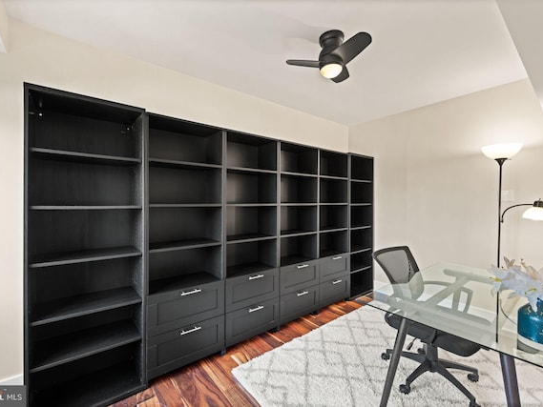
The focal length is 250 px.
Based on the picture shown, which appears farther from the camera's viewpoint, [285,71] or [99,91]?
[285,71]

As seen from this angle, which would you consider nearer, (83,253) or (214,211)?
(83,253)

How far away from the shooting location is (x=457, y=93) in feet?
9.58

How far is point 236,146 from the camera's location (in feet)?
9.12

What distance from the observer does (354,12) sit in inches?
62.9

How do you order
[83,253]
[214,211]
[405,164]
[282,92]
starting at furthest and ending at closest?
1. [405,164]
2. [282,92]
3. [214,211]
4. [83,253]

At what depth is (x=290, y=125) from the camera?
3.26m

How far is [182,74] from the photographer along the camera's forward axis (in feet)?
7.65

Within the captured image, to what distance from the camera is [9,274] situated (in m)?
1.61

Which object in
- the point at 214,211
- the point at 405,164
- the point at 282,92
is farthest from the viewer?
the point at 405,164

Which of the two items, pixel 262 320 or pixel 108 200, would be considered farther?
pixel 262 320

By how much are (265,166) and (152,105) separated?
1266mm

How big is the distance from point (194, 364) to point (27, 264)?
4.74ft

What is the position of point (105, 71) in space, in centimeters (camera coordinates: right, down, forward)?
(-132, -104, 194)

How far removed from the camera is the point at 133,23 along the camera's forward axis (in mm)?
1686

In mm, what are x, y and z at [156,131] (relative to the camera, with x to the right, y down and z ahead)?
(-1043, -653, 2218)

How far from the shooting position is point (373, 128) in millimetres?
3814

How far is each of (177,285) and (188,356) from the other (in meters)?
0.58

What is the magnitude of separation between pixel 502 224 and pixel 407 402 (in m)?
2.21

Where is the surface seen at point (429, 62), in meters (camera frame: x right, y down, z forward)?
(1.37, -1.23, 2.21)

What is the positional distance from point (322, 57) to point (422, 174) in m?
2.43

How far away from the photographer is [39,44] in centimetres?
169

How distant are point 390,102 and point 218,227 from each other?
2.58 metres
